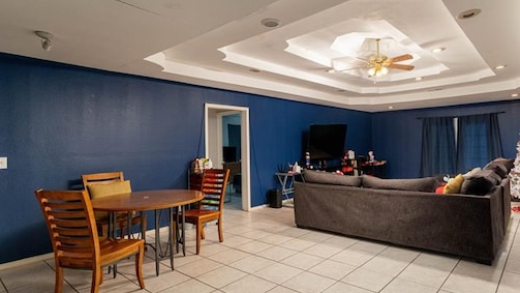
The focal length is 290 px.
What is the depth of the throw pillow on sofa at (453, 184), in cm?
332.6
